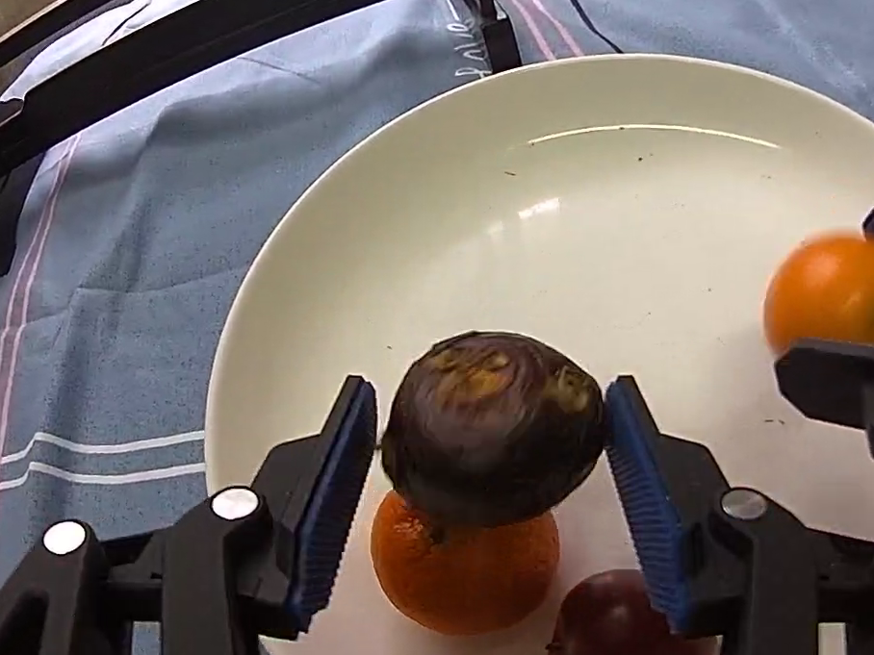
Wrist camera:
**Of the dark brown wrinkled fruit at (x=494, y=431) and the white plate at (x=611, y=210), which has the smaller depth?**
The dark brown wrinkled fruit.

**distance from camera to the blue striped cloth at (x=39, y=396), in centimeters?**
20.7 cm.

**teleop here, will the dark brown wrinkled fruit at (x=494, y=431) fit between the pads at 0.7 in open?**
No.

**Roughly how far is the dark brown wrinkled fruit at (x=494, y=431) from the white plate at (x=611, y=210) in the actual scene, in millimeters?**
137 mm.

